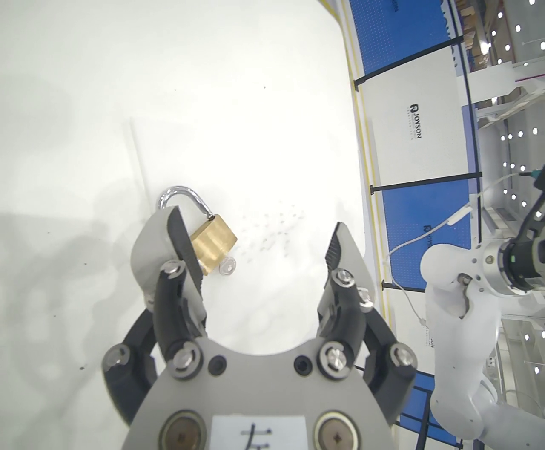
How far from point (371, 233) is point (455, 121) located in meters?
1.614

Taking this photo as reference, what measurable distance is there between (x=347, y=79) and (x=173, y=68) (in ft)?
1.537

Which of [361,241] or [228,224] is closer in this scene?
[228,224]

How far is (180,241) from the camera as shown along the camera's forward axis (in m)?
0.104

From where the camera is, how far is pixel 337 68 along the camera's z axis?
0.428m

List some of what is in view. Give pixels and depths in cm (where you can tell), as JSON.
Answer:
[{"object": "brass padlock", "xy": [212, 241], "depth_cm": 16.7}, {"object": "white counter", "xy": [255, 84], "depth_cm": 23.9}, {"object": "little silver key", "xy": [226, 266]}]

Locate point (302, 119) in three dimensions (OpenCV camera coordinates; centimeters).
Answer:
(6.1, -16.6, 31.8)

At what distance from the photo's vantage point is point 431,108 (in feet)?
6.999

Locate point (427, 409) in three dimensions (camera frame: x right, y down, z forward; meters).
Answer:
(1.106, 1.252, 1.238)

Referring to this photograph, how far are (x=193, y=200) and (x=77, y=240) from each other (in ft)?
0.277

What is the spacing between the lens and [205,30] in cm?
18.6

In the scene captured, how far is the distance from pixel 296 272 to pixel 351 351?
0.241 m

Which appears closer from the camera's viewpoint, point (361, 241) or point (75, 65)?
point (75, 65)

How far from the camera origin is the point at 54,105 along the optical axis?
0.362 feet

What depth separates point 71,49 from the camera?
0.114 m

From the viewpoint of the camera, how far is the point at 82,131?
12.2 cm

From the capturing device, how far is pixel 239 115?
0.726 ft

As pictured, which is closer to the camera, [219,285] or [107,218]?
[107,218]
